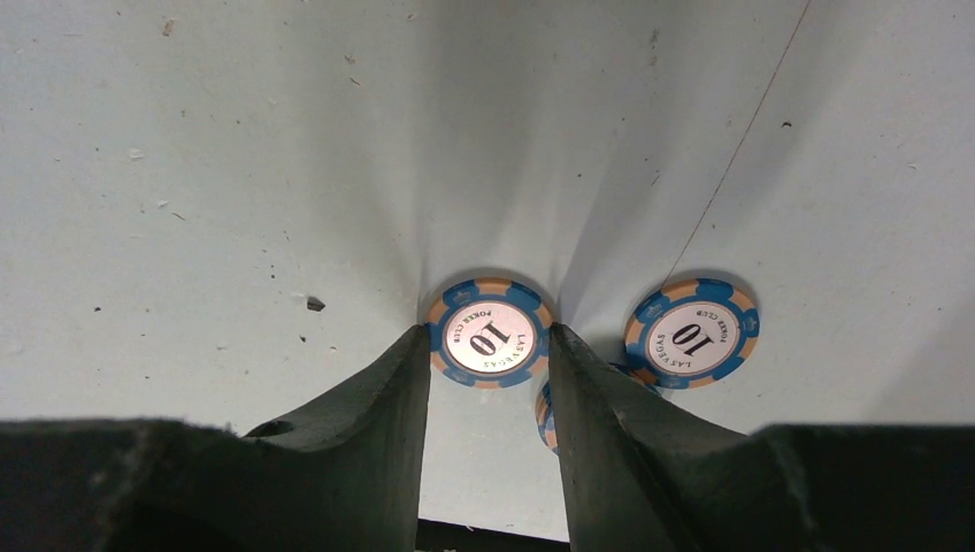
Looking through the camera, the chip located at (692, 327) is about 14.8 centimeters away.
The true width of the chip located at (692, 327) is 4.0 centimeters.
